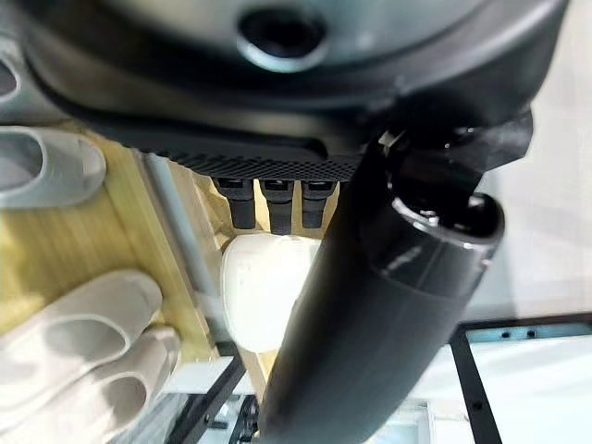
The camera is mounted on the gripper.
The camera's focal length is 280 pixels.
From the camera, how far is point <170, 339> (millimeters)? Around 455mm.
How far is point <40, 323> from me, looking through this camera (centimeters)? Roughly 33.8cm.
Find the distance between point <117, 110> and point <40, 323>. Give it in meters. 0.430m or so.
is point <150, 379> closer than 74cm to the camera Yep
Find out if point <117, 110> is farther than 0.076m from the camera Nope
